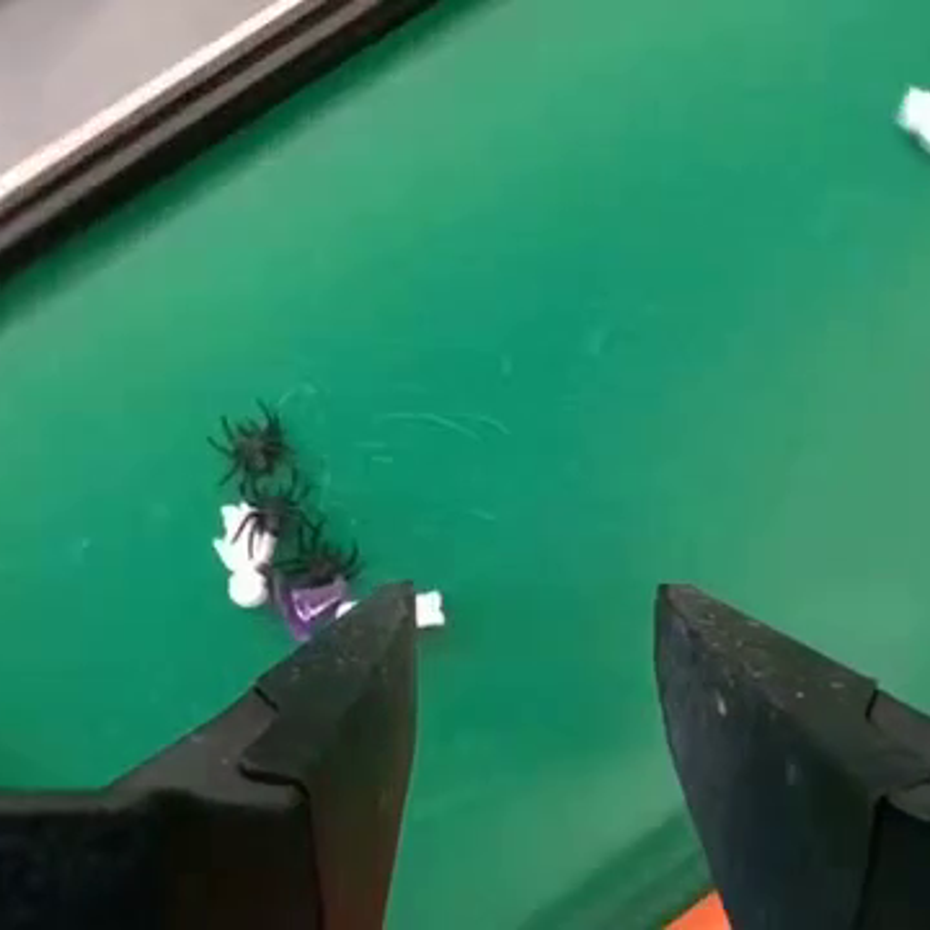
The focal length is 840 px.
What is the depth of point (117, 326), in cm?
31.6
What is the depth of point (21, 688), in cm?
29.2
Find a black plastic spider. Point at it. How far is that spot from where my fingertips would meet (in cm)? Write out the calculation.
Where the fingertips would meet: at (539, 618), depth ≈ 11.0 cm
Black plastic spider: at (257, 450), depth ≈ 30.2 cm
Forward = object depth - fingertip depth = 30.2 - 11.0 = 19.2 cm
Right of the fingertips ≈ -8.4 cm
Down from the fingertips ≈ -2.7 cm
Straight-line distance = √(forward² + right² + down²) = √(19.2² + (-8.4)² + (-2.7)²) = 21.1 cm
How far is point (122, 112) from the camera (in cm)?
31.5
